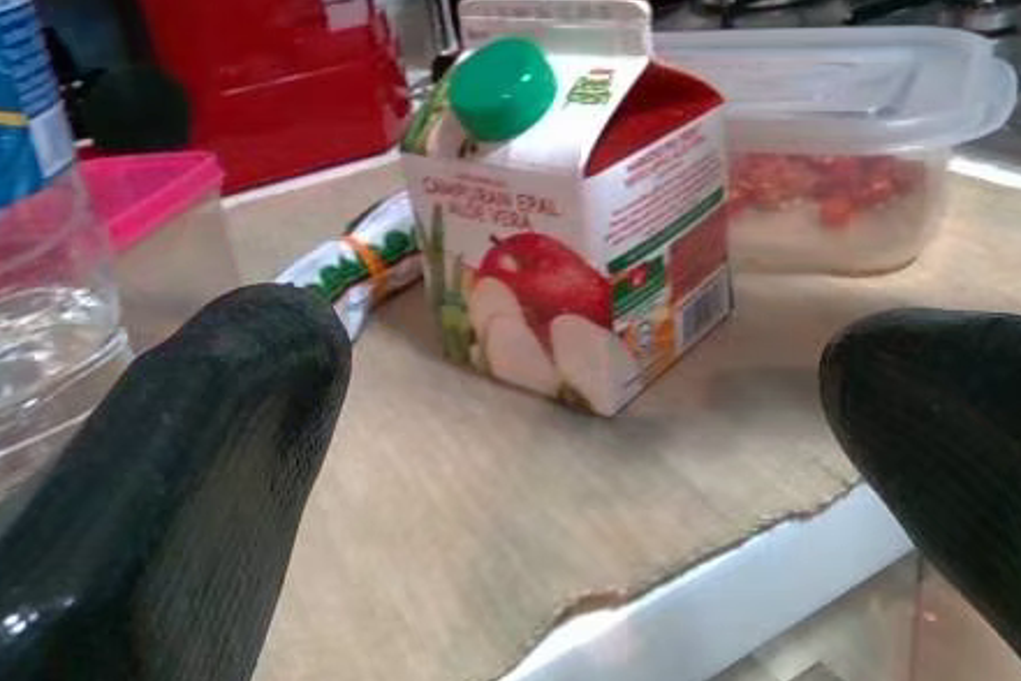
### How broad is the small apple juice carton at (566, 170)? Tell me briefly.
Probably around 8.6 centimeters.

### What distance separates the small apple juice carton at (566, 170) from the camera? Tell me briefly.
I'd estimate 22.4 centimeters.

